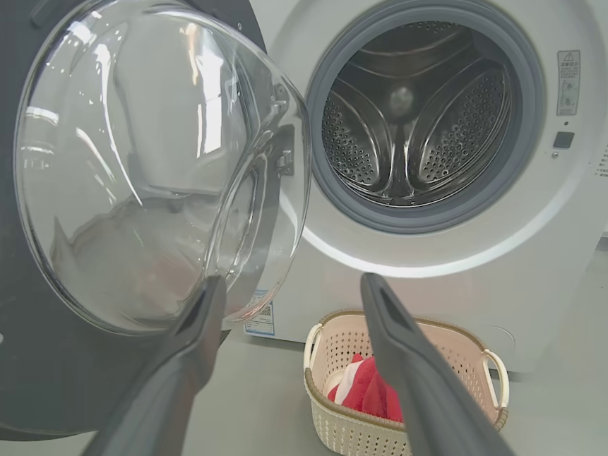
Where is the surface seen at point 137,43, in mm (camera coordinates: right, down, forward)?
(-100, -111, 202)

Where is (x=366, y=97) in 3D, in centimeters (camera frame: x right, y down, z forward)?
(9.2, -19.0, 51.4)

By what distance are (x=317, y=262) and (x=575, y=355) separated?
559mm

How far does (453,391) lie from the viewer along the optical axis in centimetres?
6.9

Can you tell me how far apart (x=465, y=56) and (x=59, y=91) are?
0.453 meters

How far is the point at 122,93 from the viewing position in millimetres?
200

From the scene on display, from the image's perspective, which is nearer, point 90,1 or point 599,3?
point 90,1

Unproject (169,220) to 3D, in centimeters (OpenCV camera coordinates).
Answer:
(-9.6, -0.5, 24.6)

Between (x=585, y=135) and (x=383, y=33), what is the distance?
0.936 feet

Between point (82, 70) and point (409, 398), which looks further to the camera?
point (82, 70)

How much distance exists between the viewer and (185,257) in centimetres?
26.4

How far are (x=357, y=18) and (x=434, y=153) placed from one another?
21.7 cm

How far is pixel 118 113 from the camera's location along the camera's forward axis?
0.201 metres

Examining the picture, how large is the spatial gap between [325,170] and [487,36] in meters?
0.260

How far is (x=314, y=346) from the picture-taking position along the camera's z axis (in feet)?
1.756

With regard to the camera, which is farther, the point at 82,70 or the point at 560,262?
the point at 560,262

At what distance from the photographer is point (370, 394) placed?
486mm

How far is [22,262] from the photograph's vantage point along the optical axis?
175 mm

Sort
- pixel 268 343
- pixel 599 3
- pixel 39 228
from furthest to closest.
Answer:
1. pixel 268 343
2. pixel 599 3
3. pixel 39 228

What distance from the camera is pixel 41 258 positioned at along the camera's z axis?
185 mm

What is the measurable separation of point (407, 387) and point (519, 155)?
0.494 metres

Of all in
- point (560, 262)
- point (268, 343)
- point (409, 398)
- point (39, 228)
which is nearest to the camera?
point (409, 398)

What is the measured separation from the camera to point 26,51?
0.519 feet
